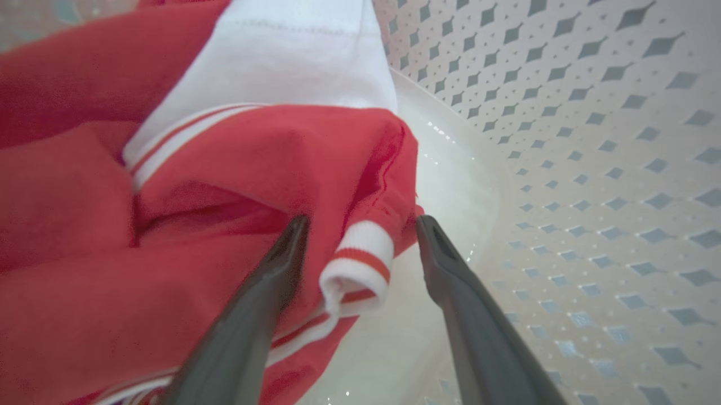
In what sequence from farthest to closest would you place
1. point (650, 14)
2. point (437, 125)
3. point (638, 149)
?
point (437, 125) → point (638, 149) → point (650, 14)

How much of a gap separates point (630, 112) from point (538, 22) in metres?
0.047

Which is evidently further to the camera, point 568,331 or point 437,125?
point 437,125

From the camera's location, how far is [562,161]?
0.408 ft

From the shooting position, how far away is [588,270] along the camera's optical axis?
10.6 cm

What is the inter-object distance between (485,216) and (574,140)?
6.2 cm

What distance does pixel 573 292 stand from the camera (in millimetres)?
109

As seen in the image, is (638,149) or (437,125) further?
(437,125)

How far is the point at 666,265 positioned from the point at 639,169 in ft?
0.120

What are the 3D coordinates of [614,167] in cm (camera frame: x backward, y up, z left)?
(-10.5, 1.9, -10.1)

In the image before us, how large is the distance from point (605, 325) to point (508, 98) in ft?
0.340

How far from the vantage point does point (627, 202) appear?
10.1 centimetres

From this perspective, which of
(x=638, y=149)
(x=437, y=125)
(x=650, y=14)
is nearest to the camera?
(x=650, y=14)

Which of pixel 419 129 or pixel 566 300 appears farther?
pixel 419 129

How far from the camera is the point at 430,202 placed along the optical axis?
170 millimetres

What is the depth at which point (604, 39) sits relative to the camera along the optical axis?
88 mm

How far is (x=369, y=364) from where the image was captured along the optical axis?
15.2 centimetres

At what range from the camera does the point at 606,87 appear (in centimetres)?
9.7

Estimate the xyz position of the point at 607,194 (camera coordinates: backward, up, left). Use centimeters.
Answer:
(-10.8, 0.8, -10.0)

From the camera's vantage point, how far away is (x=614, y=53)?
8.9cm

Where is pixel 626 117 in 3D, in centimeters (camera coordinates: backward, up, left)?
(-9.7, 3.6, -9.9)

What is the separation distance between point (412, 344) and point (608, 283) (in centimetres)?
9.8
